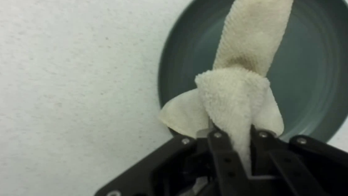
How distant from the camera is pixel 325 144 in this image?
114mm

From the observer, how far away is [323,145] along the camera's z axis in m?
0.113

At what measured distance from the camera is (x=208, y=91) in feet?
0.468

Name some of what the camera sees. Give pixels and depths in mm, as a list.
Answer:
- crumpled cream cloth [257,29]: 144 mm

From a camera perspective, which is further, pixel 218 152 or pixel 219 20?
pixel 219 20

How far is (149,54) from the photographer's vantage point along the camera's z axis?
0.278 meters

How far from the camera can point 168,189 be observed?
0.354ft

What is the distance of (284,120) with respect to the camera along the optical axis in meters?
0.308

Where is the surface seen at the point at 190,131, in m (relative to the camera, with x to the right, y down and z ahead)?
(0.013, 0.026, 0.177)

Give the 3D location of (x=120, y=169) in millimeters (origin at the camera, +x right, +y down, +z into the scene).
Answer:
(-74, 100, 324)

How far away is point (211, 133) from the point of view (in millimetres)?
131

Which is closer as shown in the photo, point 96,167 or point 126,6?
point 126,6

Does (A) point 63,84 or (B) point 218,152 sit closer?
(B) point 218,152

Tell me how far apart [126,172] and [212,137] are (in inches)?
1.99

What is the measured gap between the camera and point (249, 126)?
5.26 inches

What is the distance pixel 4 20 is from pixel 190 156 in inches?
10.37

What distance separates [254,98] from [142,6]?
0.180 m

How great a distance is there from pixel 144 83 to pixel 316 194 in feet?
0.772
